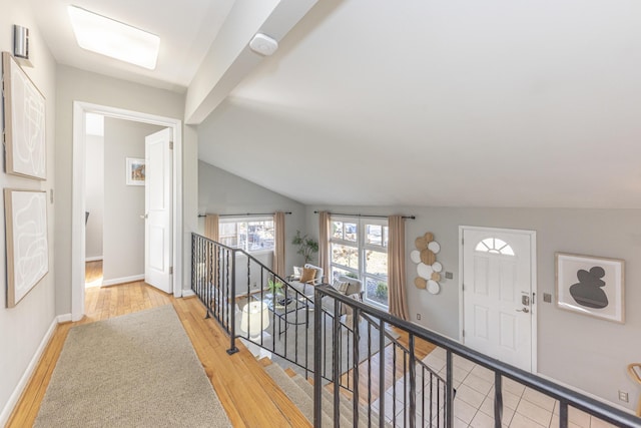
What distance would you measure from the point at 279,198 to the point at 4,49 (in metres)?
6.67

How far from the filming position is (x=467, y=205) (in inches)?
179

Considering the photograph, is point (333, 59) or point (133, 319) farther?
point (133, 319)

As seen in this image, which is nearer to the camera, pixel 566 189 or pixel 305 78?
pixel 305 78

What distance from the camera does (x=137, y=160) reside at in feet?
12.9

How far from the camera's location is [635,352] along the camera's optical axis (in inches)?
124

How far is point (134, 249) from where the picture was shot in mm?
3896

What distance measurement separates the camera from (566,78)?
1.69 meters

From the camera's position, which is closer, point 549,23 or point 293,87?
point 549,23

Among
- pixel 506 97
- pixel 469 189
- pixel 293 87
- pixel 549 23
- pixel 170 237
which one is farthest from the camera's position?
pixel 469 189

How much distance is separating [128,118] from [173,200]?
96 cm

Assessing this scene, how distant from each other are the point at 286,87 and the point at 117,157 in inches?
115

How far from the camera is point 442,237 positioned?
5.00m

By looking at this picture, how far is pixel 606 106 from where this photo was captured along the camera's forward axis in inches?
71.2

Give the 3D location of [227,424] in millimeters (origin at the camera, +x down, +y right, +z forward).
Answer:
(1131, -498, 1442)

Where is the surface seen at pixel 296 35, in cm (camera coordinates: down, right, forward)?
(-126, -17, 189)

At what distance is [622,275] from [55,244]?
19.7 feet

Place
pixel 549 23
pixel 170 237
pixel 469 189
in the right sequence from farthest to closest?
1. pixel 469 189
2. pixel 170 237
3. pixel 549 23

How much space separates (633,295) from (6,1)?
19.6ft

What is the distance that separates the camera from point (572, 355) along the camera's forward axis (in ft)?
11.8

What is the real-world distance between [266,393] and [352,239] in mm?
5599

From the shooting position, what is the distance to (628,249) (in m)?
3.15

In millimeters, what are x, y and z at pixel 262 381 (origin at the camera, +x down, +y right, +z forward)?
(1108, -381, 1776)
